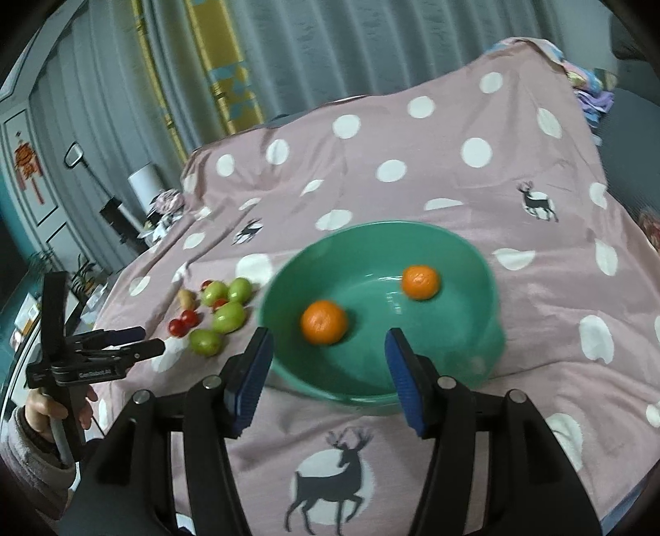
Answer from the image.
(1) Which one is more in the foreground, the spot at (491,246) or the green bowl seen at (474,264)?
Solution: The green bowl seen at (474,264).
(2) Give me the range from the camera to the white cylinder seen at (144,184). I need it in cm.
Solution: 102.9 cm.
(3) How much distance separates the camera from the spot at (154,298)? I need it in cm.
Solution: 44.7 cm.
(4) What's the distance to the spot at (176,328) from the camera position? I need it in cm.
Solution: 32.8 cm.
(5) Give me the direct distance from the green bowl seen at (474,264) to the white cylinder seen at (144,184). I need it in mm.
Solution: 1474 mm.
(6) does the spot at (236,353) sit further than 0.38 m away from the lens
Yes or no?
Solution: No.
